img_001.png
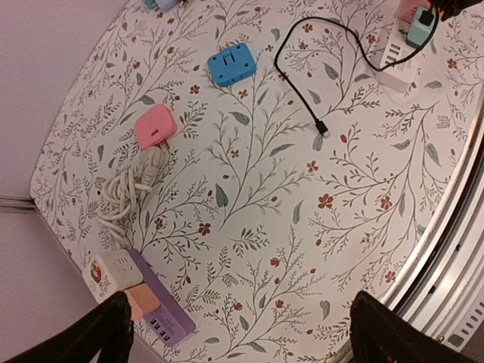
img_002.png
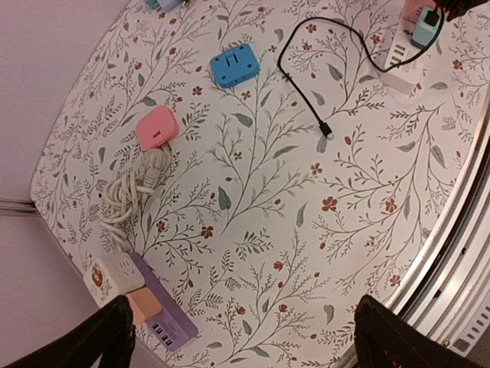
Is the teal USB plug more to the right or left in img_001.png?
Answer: Right.
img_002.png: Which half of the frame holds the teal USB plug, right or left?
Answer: Right.
